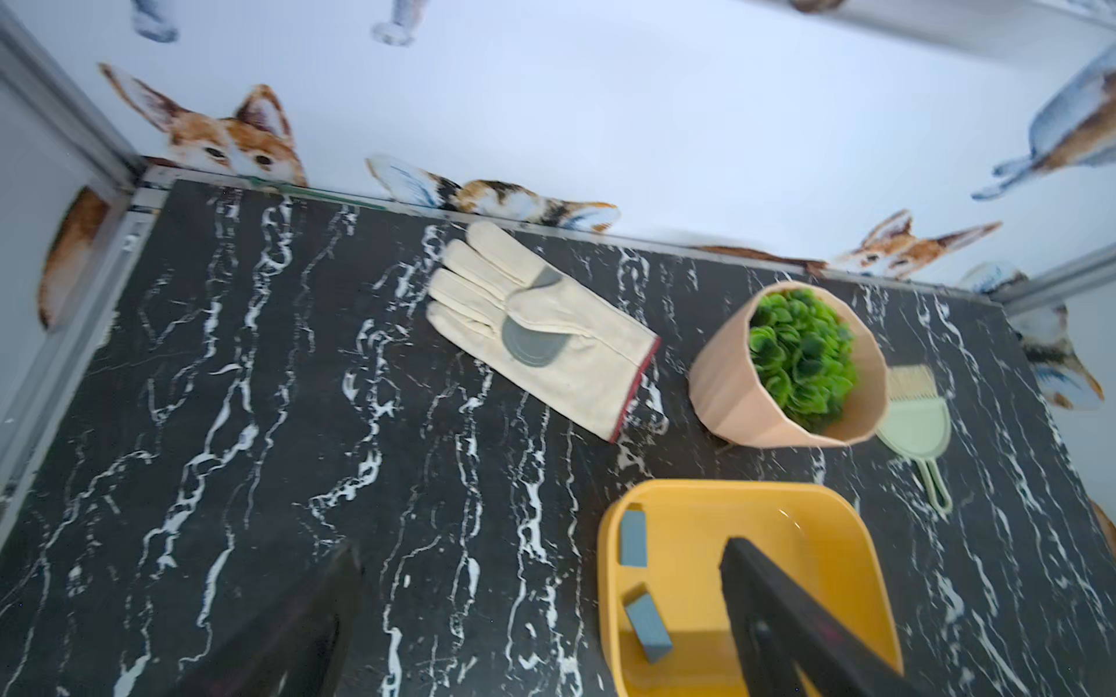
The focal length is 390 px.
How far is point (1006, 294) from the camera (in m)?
0.597
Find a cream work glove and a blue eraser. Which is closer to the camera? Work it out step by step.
Cream work glove: pixel (513, 311), depth: about 40.7 cm
Blue eraser: pixel (641, 611), depth: about 33.4 cm
Comparison: 33.4 < 40.7
Answer: blue eraser
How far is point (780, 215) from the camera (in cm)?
47.9
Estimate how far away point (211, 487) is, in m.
0.319
